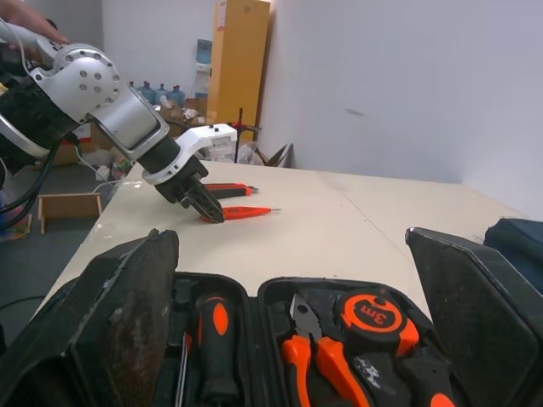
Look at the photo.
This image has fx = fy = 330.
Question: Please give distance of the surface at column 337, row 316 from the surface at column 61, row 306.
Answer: 25 centimetres

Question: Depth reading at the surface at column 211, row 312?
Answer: 25 centimetres

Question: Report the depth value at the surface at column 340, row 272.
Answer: 39 centimetres

